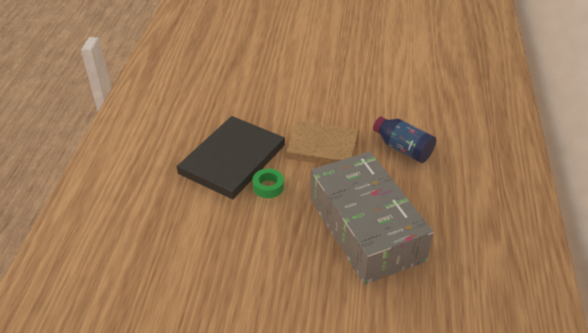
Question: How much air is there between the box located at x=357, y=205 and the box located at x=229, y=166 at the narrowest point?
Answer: 4.3 inches

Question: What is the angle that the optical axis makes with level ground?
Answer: 43°

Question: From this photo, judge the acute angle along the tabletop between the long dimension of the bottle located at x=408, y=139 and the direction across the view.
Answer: 41°

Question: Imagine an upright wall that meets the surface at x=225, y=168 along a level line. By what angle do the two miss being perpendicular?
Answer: 0°

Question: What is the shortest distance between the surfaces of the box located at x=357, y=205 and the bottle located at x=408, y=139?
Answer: 3.3 inches

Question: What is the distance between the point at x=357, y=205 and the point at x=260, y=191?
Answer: 7.2 inches

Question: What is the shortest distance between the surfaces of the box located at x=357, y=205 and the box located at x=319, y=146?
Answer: 1.6 inches

